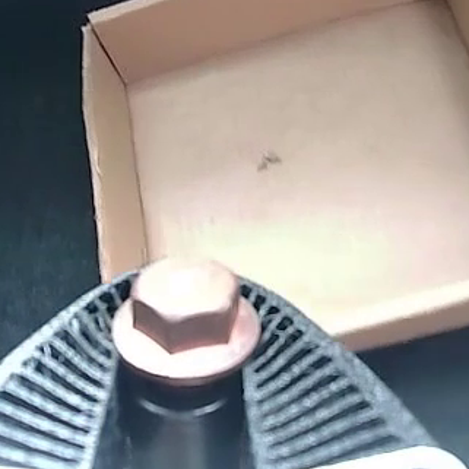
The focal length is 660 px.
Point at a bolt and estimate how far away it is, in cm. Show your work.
Location: (184, 298)
Endpoints: (133, 306), (237, 306)
Size in the image = 237 - 133 = 104 px
Actual size: about 1.6 cm
Depth = focal length * actual size / size in the image = 660 * 1.6 / 104 = 10.2 cm
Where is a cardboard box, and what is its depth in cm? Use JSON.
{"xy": [322, 119], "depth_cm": 28.1}
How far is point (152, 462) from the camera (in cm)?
10.6
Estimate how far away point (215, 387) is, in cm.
9.9
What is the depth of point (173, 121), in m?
0.301
